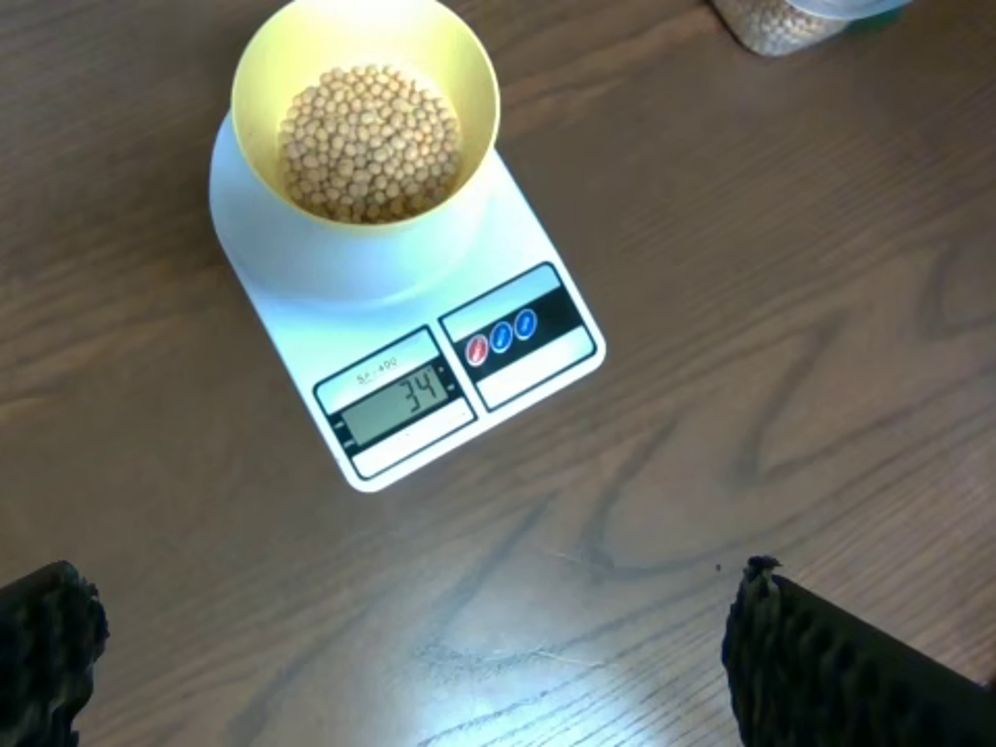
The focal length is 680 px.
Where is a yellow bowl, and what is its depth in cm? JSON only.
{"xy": [324, 34], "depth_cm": 32.3}
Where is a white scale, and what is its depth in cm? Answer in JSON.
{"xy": [422, 366], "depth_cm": 34.4}
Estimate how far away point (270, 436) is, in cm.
35.5
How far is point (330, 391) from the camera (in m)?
0.339
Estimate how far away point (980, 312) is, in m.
0.376
